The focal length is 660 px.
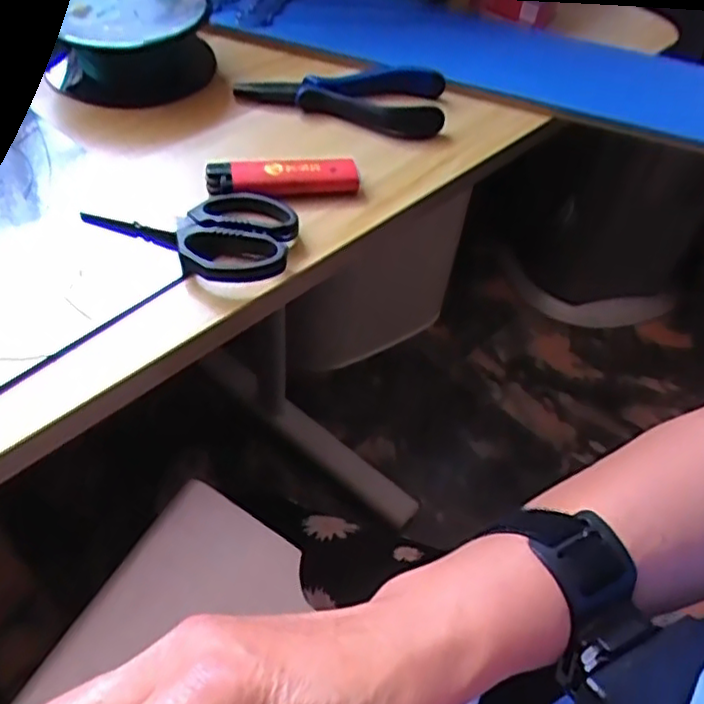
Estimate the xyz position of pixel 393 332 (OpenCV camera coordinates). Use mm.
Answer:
(87, -41, 1392)

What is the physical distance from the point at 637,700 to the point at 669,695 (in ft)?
0.046

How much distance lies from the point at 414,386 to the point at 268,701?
1185mm

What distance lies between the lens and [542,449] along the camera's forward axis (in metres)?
1.235

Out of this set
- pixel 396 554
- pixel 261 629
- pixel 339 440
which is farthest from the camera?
pixel 339 440

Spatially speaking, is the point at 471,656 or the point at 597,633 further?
the point at 597,633

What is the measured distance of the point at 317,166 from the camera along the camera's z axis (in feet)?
1.127

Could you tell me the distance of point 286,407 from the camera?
1211mm

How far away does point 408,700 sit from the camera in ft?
0.700

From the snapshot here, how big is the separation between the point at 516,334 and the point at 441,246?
37.5 centimetres

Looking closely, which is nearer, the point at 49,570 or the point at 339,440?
the point at 49,570

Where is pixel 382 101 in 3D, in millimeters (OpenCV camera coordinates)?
(18, -148, 392)

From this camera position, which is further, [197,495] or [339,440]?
[339,440]

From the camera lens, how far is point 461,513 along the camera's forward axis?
117.9cm

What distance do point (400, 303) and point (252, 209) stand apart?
100.8cm

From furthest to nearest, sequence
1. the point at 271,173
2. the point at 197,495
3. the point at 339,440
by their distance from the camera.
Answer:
the point at 339,440 > the point at 197,495 > the point at 271,173

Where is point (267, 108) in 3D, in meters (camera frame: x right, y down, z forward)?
(-0.050, -0.144, 0.393)

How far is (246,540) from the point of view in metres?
0.385

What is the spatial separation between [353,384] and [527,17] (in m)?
0.900

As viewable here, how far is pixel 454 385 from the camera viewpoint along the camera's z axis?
140.1 centimetres

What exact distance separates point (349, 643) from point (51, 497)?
0.984m

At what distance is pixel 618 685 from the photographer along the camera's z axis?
0.812 feet

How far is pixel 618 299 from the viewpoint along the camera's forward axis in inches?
59.38
